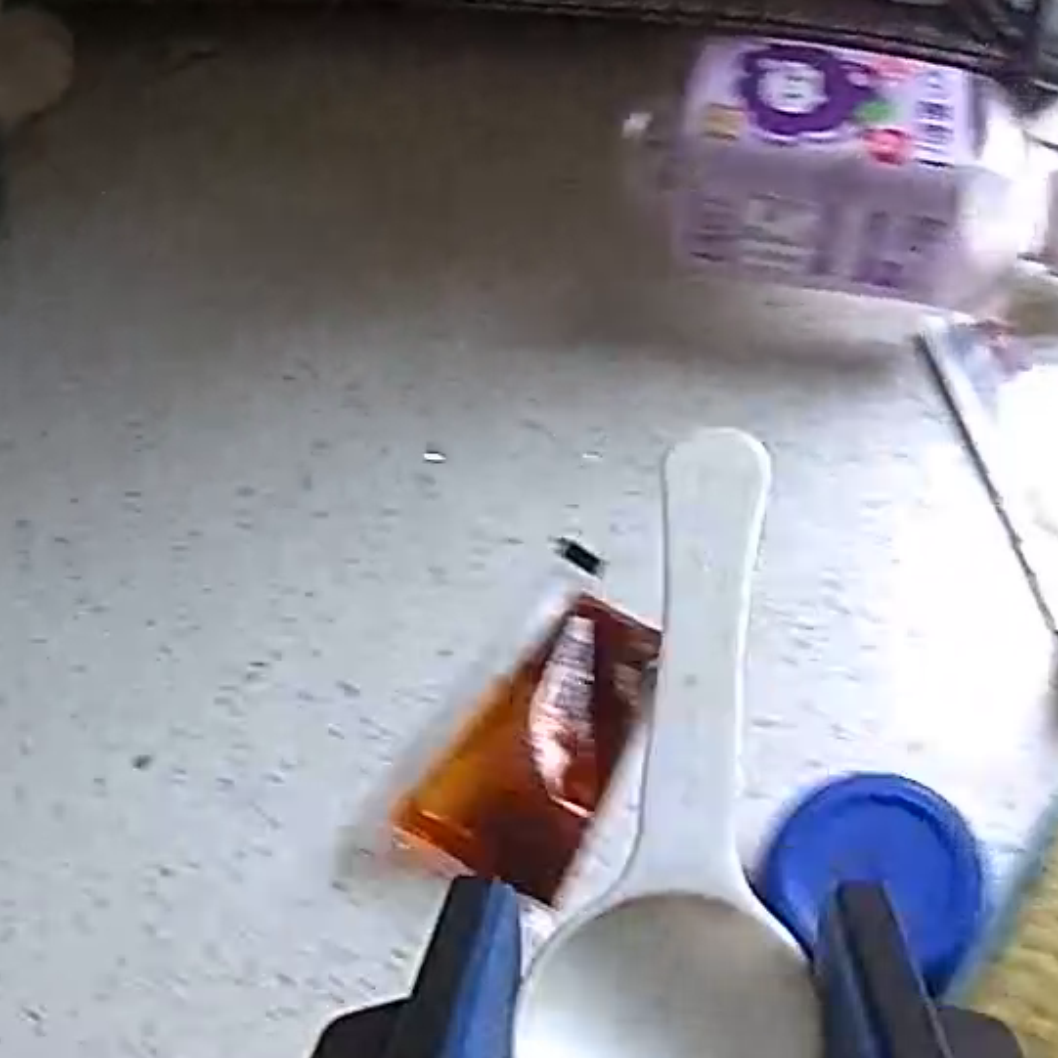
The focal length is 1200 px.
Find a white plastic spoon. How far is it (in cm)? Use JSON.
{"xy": [667, 1045], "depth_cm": 11.5}
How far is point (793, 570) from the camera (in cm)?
26.6
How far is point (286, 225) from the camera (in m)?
0.325
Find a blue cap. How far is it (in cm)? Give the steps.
Position in the image: (896, 834)
Endpoints: (769, 837), (984, 904)
Apparent size = sqrt((984 - 769)^2 + (904 - 837)^2) = 225 px
True size ≈ 4.2 cm
Depth = focal length * true size / apparent size = 1200 * 4.2 / 225 = 22.4 cm
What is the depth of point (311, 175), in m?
0.336
